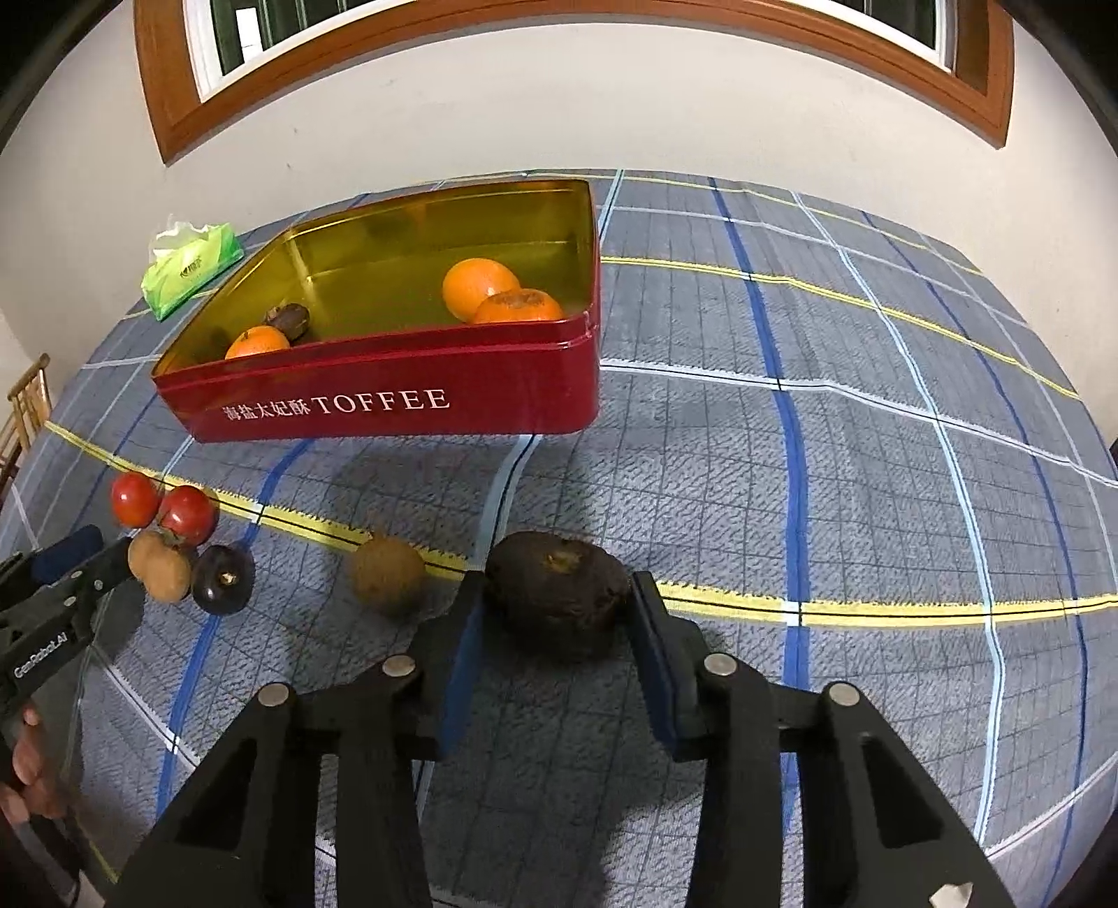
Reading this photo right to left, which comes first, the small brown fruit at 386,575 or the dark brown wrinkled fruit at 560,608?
The dark brown wrinkled fruit.

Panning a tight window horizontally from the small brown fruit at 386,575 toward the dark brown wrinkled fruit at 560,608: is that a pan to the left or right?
Right.

